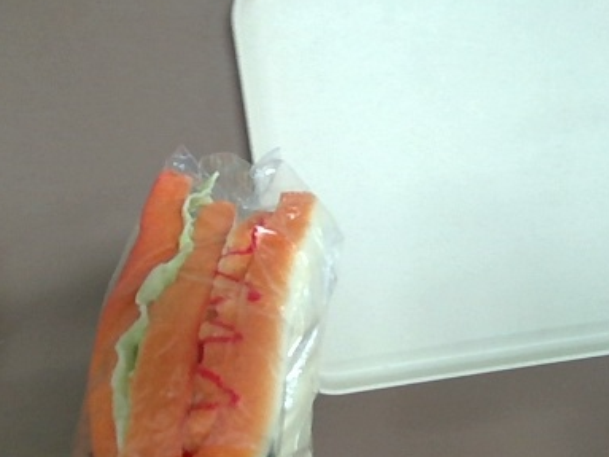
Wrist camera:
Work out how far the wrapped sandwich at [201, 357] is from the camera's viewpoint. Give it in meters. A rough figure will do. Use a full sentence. By my estimate, the wrapped sandwich at [201, 357] is 0.12 m from the camera.
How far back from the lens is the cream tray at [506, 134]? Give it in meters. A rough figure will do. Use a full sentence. By my estimate, the cream tray at [506, 134] is 0.39 m from the camera.
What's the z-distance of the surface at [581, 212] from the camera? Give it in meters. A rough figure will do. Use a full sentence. The surface at [581, 212] appears at a camera distance of 0.40 m.
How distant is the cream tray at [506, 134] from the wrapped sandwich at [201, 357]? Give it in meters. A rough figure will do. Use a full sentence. Measured in 3D, the distance from the wrapped sandwich at [201, 357] to the cream tray at [506, 134] is 0.32 m.
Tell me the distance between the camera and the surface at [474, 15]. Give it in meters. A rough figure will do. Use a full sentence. Looking through the camera, the surface at [474, 15] is about 0.38 m away.
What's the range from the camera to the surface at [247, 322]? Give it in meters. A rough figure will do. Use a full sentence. The scene depth at the surface at [247, 322] is 0.13 m.
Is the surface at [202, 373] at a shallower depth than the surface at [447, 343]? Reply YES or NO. YES
